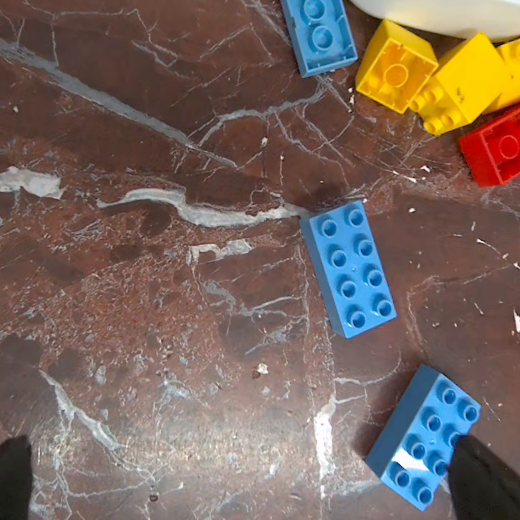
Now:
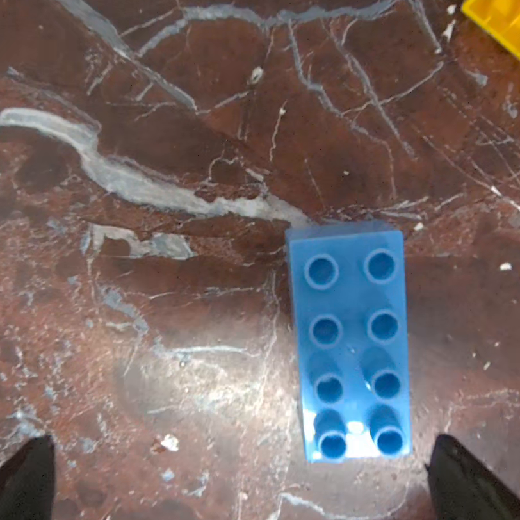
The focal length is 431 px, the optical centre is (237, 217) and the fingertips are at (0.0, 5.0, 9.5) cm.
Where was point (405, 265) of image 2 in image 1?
[367, 216]
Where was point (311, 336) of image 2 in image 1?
[333, 264]
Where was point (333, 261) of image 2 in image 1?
[334, 222]
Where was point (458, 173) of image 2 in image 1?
[376, 168]
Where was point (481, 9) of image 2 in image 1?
[365, 87]
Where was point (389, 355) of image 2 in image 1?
[373, 264]
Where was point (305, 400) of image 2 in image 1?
[337, 303]
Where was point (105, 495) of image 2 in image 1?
[230, 419]
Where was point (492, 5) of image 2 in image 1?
[369, 85]
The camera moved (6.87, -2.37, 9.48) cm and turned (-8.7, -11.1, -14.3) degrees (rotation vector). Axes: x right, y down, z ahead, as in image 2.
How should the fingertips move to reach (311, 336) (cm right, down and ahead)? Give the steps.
In image 1: (333, 264)
Lens distortion: small
Without the rotation = (333, 264) rotated by (8.7, 11.1, 14.3) degrees = (416, 234)
Parallax in x = 416 - 311 = 105 px
Pixels from centre = 416 - 237 = 179 px
Depth = (focal length × move right - pixels from centre × move ahead) / parallax = (431 × 6.87 - 179 × 9.48) / 105 = (2960.97 - 1696.92) / 105 = 1264.05 / 105 = 12.0 cm
Right of the camera ≈ 2.1 cm
Down from the camera ≈ 3.1 cm
Offset = (right, down, depth) - fingertips = (2.1, 3.1, 12.0) - (0.0, 5.0, 9.5) = (2.1, -1.9, 2.5) cm
Would the fingertips close on that exact spot? no
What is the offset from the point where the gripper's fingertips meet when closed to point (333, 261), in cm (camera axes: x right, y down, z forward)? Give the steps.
In image 1: (334, 222)
Lens distortion: small
Without the rotation = (334, 222) rotated by (8.7, 11.1, 14.3) degrees = (431, 191)
Parallax in x = 431 - 333 = 98 px
Pixels from centre = 431 - 237 = 194 px
Depth = (focal length × move right - pixels from centre × move ahead) / parallax = (431 × 6.87 - 194 × 9.48) / 98 = (2960.97 - 1839.12) / 98 = 1121.85 / 98 = 11.4 cm
Right of the camera = (x - centre x) × depth / focal length = (333 - 237) × 11.4 / 431 = 2.5 cm
Down from the camera = (y - centre y) × depth / focal length = (261 - 217) × 11.4 / 431 = 1.2 cm
Offset = (right, down, depth) - fingertips = (2.5, 1.2, 11.4) - (0.0, 5.0, 9.5) = (2.5, -3.8, 1.9) cm
Would the fingertips close on that exact spot? no
